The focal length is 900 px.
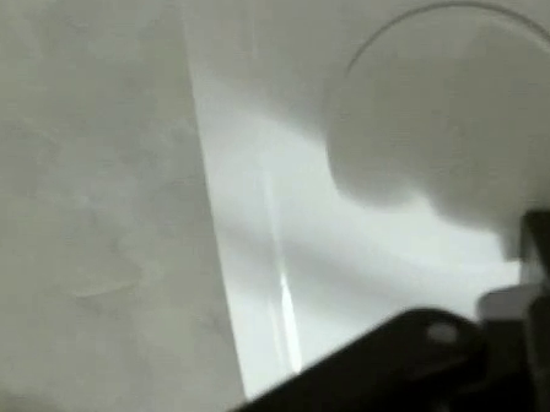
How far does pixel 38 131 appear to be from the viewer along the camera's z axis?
1.289 feet

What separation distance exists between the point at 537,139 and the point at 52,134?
0.855 feet

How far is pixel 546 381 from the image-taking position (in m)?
0.100

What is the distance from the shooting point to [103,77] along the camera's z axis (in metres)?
0.375

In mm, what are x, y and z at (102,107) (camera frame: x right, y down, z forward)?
(-69, -41, 381)

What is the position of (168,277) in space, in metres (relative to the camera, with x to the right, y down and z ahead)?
(-0.044, 0.031, 0.402)

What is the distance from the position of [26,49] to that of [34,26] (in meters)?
0.011

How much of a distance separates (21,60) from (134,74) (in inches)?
1.89

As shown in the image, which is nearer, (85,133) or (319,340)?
(319,340)

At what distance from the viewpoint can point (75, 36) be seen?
1.220ft

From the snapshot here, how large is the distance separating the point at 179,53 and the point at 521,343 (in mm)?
261

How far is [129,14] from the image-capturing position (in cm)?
36.2

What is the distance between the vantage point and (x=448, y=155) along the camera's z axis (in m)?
0.182

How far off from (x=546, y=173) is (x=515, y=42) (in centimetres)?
2.7

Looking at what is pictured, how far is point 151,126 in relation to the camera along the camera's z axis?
0.377 meters

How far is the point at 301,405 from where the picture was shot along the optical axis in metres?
0.106

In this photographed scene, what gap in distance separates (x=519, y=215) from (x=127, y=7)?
0.225 metres

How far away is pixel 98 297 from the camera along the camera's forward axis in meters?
0.415

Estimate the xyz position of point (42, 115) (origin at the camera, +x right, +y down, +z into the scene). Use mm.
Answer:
(-94, -38, 390)
